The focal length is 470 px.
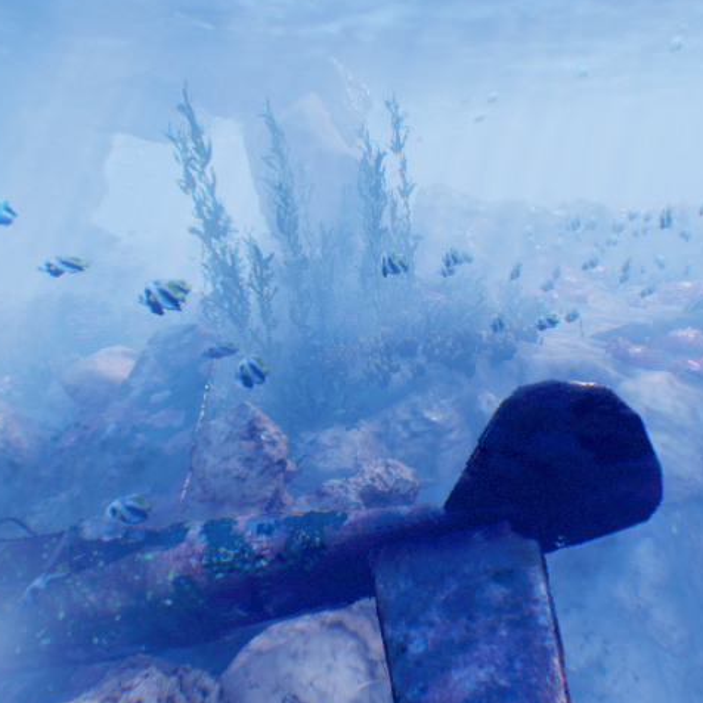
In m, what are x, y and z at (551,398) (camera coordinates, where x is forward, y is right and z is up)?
(4.12, 1.78, -0.40)

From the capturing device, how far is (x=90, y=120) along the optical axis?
2538 cm

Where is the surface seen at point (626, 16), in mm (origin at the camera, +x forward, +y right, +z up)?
(20905, 13427, 16278)

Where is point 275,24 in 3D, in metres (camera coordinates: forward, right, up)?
(19.50, -3.24, 14.11)

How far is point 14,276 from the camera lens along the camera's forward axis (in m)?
28.1

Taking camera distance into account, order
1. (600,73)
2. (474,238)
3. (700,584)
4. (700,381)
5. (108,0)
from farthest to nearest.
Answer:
(600,73), (474,238), (108,0), (700,381), (700,584)

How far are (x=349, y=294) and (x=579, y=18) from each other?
1732cm

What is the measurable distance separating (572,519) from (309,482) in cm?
613

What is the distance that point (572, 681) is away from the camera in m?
11.6

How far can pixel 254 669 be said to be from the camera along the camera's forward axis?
17.8 ft

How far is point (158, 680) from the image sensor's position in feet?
16.0

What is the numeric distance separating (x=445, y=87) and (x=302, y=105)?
16.7 m

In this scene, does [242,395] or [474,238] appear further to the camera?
[474,238]

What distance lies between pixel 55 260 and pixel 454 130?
62928mm

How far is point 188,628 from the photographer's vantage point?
5.49m

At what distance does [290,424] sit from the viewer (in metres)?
11.0

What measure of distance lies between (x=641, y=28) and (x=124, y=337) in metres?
29.6

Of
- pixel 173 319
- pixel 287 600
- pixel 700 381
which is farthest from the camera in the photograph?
pixel 173 319

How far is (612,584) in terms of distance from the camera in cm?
1203

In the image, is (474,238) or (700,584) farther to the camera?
(474,238)

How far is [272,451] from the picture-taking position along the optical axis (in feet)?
24.3

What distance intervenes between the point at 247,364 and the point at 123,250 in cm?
2725
